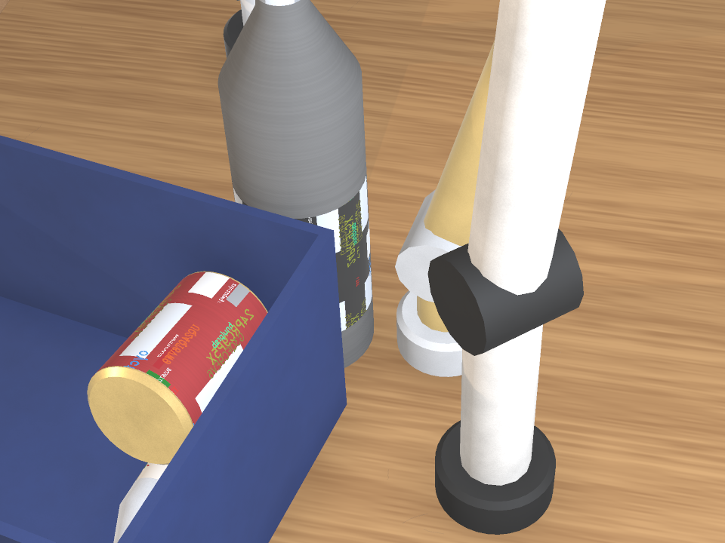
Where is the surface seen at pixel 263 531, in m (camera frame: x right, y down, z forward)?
(-0.062, 0.164, 0.846)

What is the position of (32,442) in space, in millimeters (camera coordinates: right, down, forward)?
(-226, 117, 920)

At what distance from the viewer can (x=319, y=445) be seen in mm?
903

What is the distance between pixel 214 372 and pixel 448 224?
17.8 centimetres

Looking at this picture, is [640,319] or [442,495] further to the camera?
[640,319]

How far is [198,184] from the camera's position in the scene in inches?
43.37

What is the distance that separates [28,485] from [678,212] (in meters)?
0.533

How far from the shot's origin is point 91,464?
0.906m

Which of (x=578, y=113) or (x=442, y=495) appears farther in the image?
(x=442, y=495)

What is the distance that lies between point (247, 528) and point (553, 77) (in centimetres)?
36.5

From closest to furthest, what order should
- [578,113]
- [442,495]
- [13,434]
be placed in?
[578,113] → [442,495] → [13,434]

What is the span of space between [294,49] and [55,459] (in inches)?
13.17

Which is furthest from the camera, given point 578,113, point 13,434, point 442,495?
point 13,434

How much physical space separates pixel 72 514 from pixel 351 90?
33.3 cm

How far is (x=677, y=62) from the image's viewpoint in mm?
1189

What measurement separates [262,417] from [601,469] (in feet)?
0.802

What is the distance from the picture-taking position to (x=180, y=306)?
2.704 feet

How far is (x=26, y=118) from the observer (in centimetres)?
116.9

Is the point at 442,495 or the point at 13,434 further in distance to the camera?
the point at 13,434

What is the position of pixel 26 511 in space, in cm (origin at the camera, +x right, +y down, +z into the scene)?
(-22.1, 15.8, 88.1)

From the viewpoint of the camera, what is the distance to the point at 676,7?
4.090 feet

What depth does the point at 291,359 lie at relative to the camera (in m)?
0.806

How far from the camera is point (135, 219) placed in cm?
87.9
